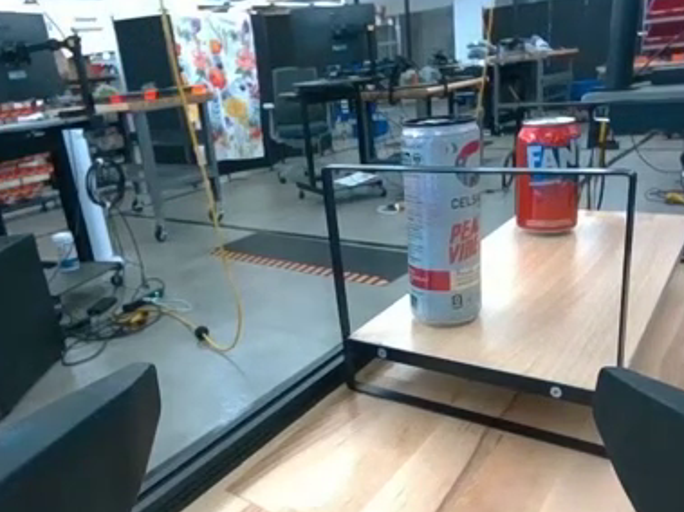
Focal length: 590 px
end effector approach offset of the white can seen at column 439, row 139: 13 in
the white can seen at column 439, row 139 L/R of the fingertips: right
